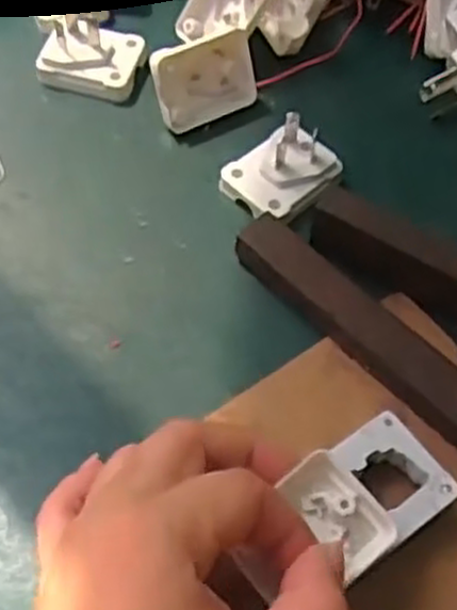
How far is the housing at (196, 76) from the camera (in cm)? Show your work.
Edge pixels: (156, 95), (253, 67)
Actual size ≈ 4.8 cm
Apparent size = √((253 - 156)² + (95 - 67)²) = 101 px
Focal length ≈ 820 px
Distance = focal length · actual size / apparent size = 820 · 4.8 / 101 = 39.0 cm
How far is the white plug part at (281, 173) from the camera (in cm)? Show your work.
Edge pixels: (237, 202), (316, 132)
Actual size ≈ 4.7 cm
Apparent size = √((316 - 237)² + (202 - 132)²) = 106 px
Distance = focal length · actual size / apparent size = 820 · 4.7 / 106 = 36.4 cm
